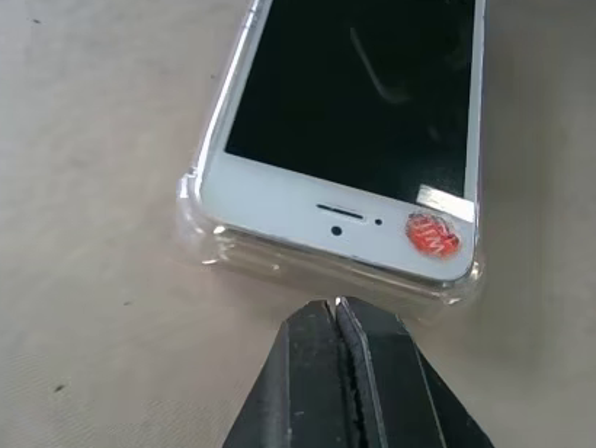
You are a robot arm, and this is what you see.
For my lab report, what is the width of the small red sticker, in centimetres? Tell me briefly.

1.2 cm wide.

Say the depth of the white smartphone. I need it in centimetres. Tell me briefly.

13.1 cm from the camera.

